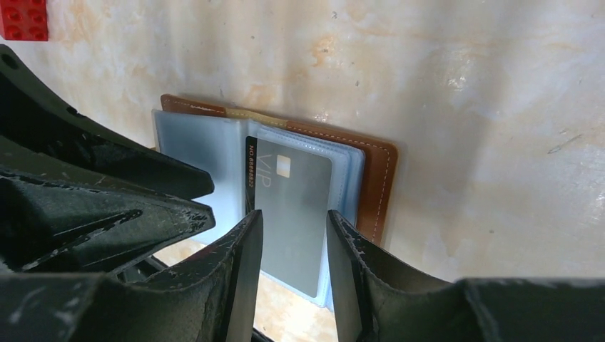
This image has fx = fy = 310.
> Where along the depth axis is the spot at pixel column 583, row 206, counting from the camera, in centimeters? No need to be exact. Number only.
10
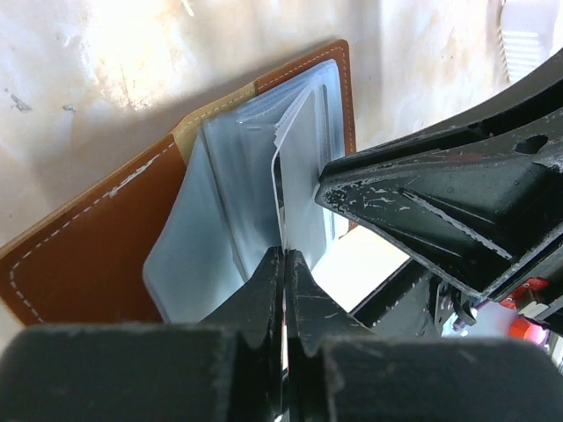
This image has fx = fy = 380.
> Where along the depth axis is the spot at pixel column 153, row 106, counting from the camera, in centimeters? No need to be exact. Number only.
12
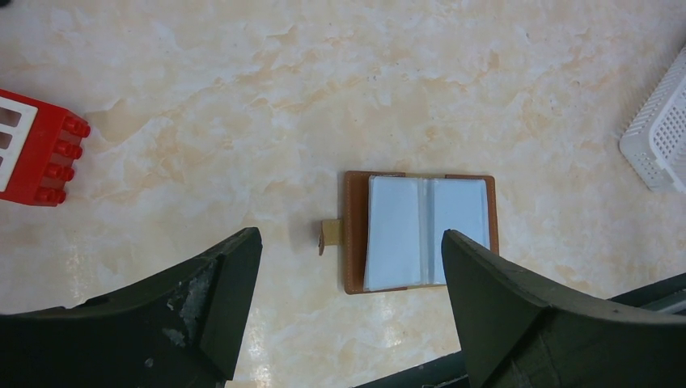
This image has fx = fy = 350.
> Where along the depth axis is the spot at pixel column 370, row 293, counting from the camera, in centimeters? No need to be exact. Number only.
31
